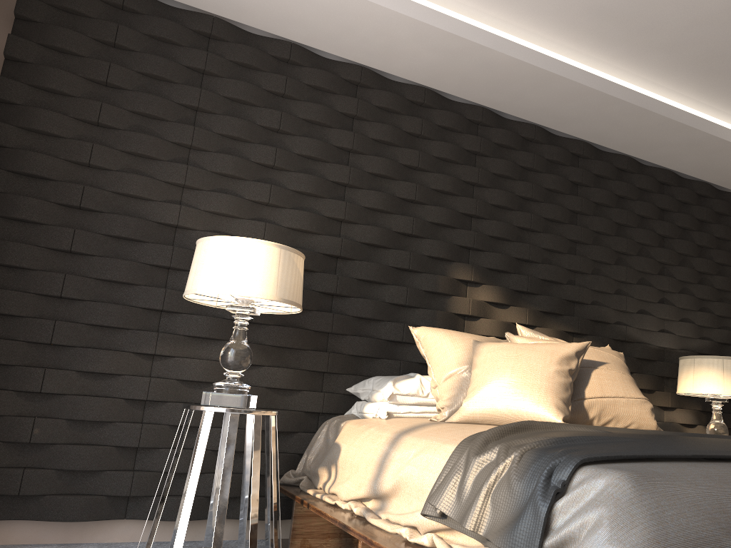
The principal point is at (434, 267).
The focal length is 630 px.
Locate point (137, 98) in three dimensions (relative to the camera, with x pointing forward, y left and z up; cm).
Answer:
(292, 138, 79)

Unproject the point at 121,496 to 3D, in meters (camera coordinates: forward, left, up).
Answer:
(2.67, 1.33, -0.97)

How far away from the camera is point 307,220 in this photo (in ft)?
10.5

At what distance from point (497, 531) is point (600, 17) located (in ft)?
8.69

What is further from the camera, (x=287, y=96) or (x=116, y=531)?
(x=287, y=96)

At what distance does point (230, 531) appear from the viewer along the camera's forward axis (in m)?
2.89

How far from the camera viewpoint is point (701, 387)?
12.3 feet

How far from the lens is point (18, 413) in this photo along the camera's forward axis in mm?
2538

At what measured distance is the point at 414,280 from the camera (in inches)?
137

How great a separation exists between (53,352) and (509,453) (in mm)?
2041

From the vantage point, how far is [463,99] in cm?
391

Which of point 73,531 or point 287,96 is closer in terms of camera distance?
point 73,531

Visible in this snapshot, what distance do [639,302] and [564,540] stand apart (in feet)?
10.3

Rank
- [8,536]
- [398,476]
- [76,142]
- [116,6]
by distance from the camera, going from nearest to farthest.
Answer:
1. [398,476]
2. [8,536]
3. [76,142]
4. [116,6]

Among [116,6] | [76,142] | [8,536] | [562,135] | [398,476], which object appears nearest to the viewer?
[398,476]

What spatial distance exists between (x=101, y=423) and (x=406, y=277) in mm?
1613

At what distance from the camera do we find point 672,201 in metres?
4.53

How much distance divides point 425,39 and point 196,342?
1875mm

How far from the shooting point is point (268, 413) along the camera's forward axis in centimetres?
237

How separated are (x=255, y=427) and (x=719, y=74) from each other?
3.17 metres

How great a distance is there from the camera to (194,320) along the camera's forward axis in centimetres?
288

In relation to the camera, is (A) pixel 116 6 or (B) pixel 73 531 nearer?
(B) pixel 73 531

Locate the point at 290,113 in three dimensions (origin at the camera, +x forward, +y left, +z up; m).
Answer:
(3.30, 0.76, 0.81)
